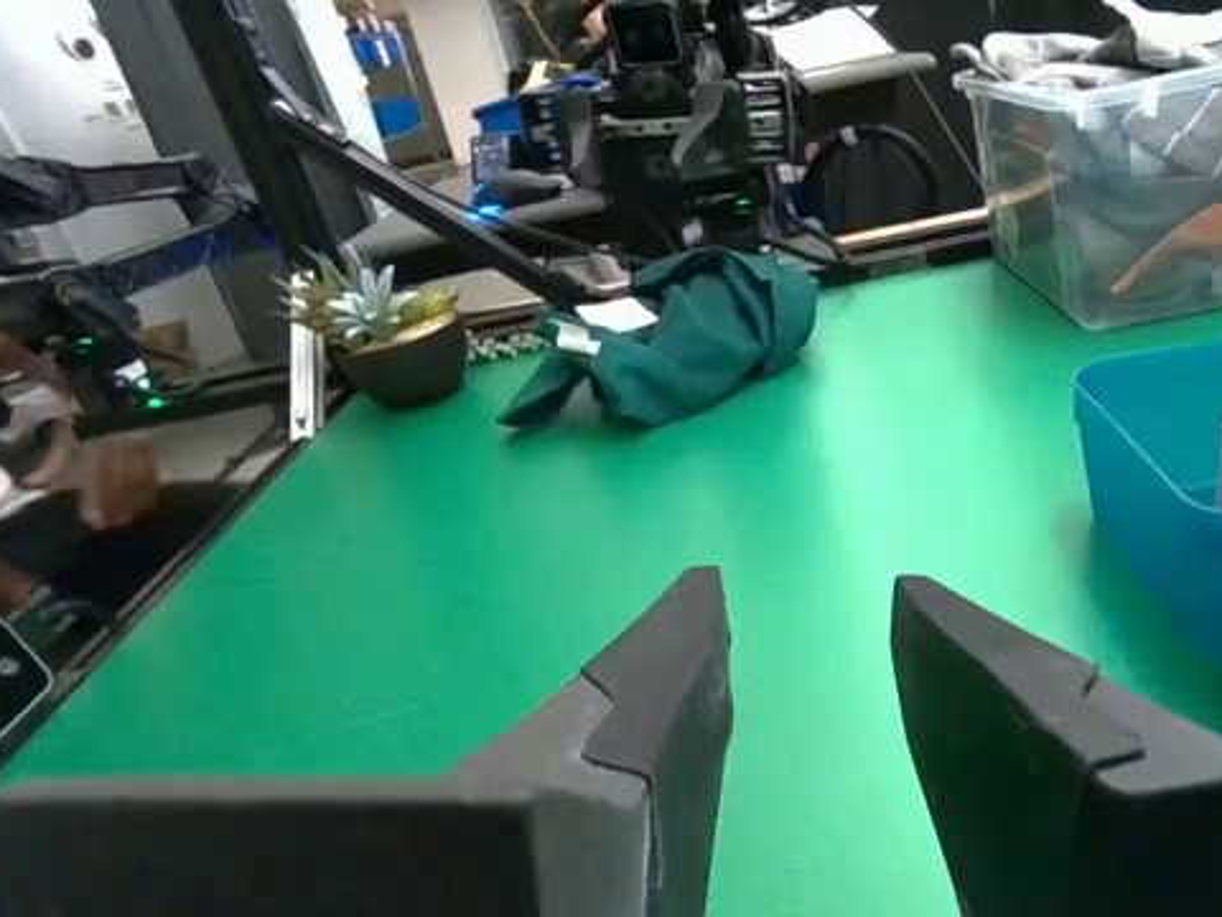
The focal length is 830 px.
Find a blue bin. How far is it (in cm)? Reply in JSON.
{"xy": [1149, 396], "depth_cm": 35.0}
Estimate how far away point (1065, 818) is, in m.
0.06
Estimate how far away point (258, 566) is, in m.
0.48
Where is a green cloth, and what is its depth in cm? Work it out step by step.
Position in the image: (731, 301)
Edge pixels: (505, 423), (805, 273)
Span in the image = sqrt((805 - 505)**2 + (423 - 273)**2) = 335 px
Actual span ~ 23.4 cm
Depth = focal length * actual span / span in the image = 830 * 23.4 / 335 = 58.0 cm
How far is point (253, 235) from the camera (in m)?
0.73
